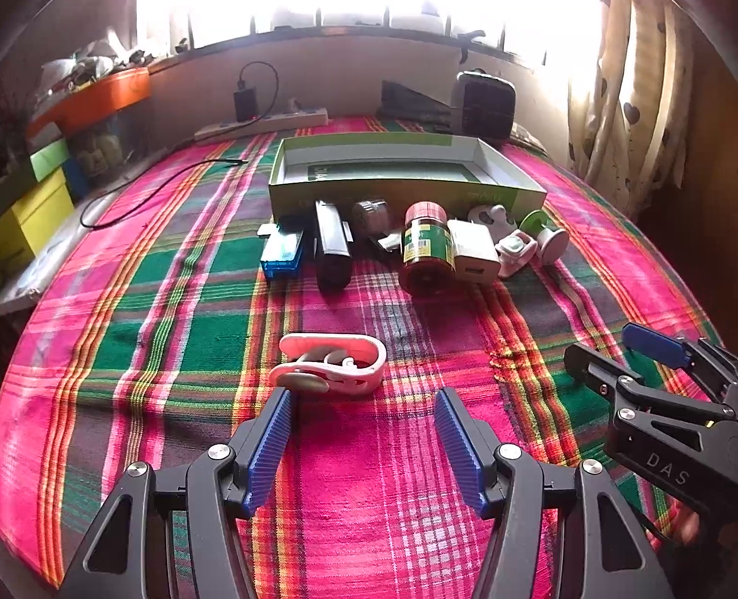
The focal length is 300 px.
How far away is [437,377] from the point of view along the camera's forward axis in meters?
0.14

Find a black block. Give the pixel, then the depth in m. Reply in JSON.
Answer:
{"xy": [333, 243], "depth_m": 0.163}

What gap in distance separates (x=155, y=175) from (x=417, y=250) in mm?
439

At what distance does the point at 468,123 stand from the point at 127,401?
56.2cm

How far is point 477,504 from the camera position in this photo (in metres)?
0.06

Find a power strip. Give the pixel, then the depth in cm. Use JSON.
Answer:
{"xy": [263, 125], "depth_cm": 45.3}

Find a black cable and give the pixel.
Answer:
(156, 191)

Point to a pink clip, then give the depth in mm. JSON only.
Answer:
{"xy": [333, 364], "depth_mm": 120}

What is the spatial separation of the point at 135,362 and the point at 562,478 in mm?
205

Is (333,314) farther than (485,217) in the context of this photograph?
No

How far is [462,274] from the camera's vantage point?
0.18 metres

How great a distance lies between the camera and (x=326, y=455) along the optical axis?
0.351 ft

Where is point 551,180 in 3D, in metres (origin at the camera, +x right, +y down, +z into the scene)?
(0.278, -0.186, 0.367)

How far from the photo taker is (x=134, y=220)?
246mm

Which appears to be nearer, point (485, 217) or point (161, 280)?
point (161, 280)

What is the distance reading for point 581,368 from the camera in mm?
126

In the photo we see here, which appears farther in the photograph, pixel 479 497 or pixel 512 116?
pixel 512 116

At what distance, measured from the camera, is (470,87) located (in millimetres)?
383

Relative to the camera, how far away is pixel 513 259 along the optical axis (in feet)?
0.59

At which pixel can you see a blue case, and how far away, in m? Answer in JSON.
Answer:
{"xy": [282, 253], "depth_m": 0.174}

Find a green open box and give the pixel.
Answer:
(398,176)

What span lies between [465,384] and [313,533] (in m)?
0.10

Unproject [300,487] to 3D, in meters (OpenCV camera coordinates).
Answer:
(-0.027, 0.073, 0.097)
